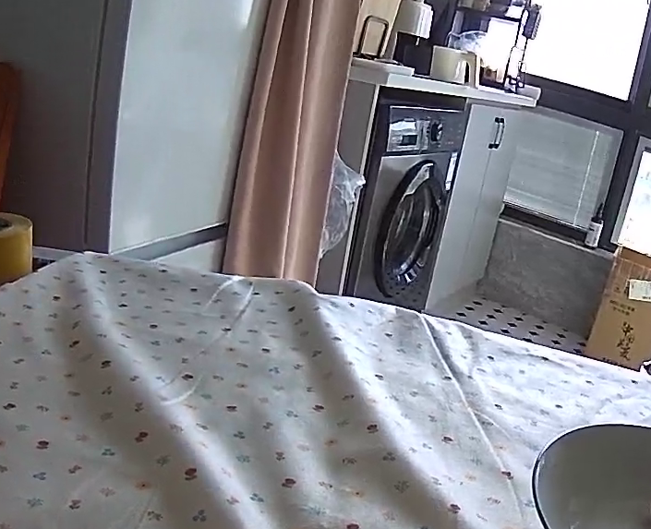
Pixel <367, 270> sits 6.3 ft from the camera.
Pixel <205, 428> is at a depth of 1.3 ft.
The camera sees pixel <584, 330> at a depth of 8.9 ft.
The distance from the camera to pixel <188, 356> exceeds that to pixel <606, 509> by 0.4 ft.
